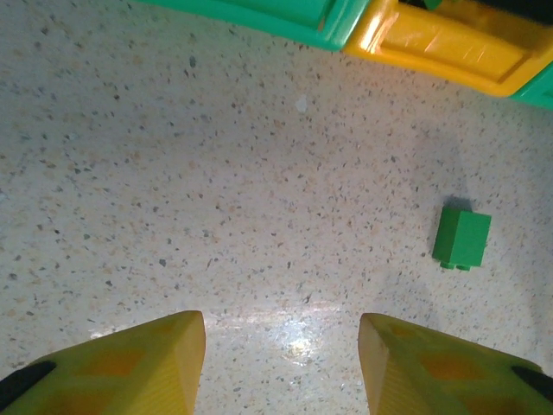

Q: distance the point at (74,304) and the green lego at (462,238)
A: Around 24 cm
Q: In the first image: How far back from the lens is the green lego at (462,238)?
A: Around 23 cm
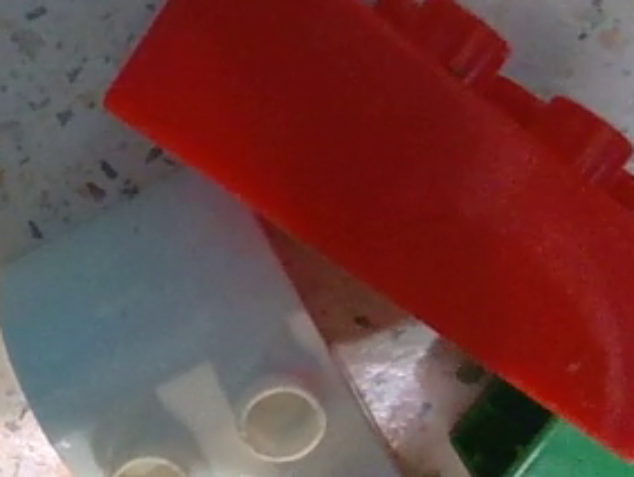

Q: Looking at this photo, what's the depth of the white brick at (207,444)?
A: Around 10 cm
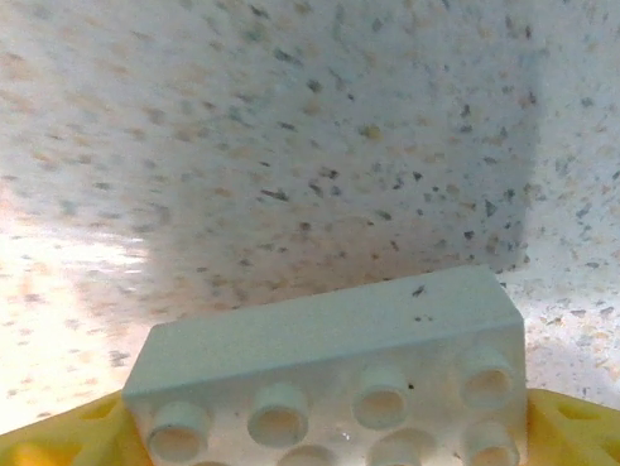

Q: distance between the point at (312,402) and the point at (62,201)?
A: Around 6 cm
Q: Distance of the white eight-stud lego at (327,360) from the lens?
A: Around 8 cm
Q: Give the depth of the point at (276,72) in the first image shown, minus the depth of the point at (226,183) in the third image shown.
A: 9 cm
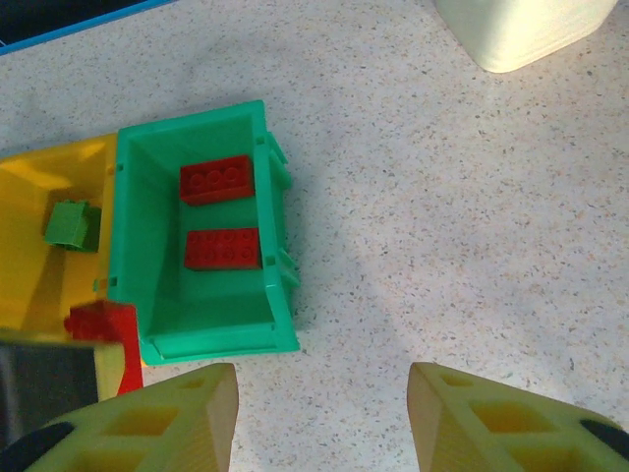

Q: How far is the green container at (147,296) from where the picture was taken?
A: Around 29 cm
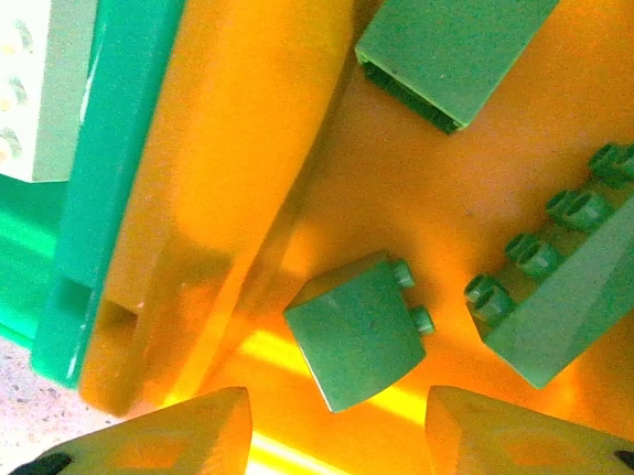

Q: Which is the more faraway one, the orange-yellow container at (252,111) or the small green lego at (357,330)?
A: The small green lego
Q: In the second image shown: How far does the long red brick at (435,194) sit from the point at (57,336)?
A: Around 4 cm
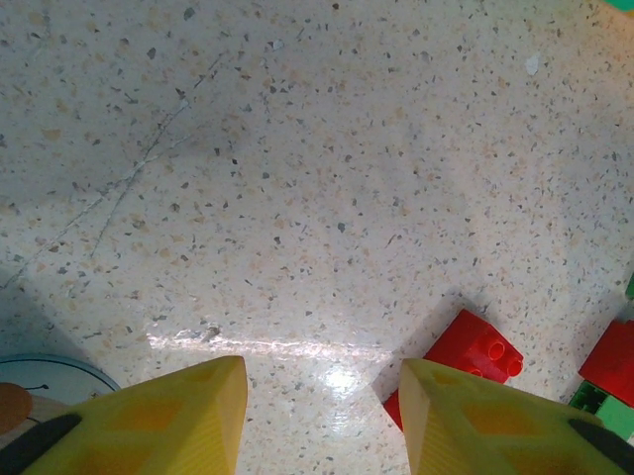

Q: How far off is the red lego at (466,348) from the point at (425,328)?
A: Around 2 cm
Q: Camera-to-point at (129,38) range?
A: Around 13 cm
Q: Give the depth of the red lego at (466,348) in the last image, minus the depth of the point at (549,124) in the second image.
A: 9 cm
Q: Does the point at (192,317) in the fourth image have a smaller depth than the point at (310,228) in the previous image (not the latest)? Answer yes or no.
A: No
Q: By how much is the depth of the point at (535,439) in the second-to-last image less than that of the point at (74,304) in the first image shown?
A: 10 cm
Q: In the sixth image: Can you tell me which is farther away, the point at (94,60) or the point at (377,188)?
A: The point at (377,188)
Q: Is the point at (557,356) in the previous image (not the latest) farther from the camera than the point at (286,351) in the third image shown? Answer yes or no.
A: Yes
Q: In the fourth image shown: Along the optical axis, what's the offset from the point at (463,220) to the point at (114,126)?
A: Around 10 cm
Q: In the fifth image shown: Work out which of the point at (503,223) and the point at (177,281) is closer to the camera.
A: The point at (177,281)
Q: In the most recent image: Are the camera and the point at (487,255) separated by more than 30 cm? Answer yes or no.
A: No
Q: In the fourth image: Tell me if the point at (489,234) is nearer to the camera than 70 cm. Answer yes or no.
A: Yes
